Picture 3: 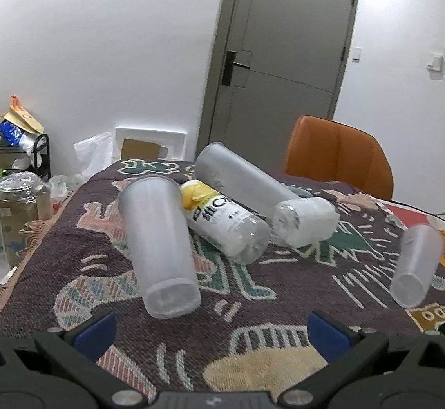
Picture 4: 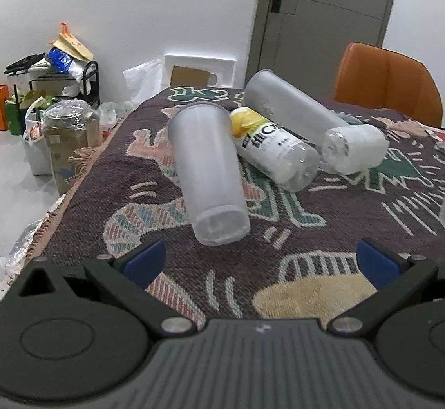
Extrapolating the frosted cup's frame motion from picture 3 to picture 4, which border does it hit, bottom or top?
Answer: Top
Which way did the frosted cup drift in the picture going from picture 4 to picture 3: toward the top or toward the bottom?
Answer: Toward the bottom
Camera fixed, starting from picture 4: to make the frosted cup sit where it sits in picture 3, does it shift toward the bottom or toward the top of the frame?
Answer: Toward the bottom
